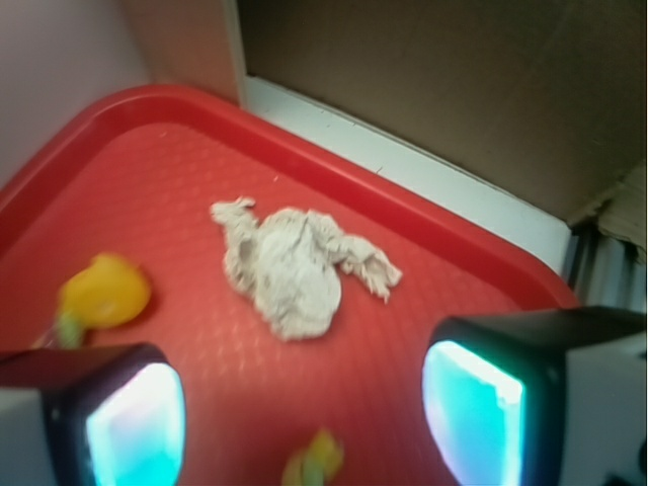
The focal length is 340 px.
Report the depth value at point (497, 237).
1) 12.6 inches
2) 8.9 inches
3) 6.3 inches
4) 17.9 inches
3)

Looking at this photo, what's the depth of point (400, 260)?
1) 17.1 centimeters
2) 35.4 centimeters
1)

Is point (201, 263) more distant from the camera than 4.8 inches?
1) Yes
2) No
1)

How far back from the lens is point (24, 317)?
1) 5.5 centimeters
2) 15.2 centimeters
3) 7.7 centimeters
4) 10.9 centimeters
2)

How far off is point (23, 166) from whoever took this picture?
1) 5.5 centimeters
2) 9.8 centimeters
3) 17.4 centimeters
3)

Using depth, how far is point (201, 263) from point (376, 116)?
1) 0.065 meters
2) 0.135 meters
2)

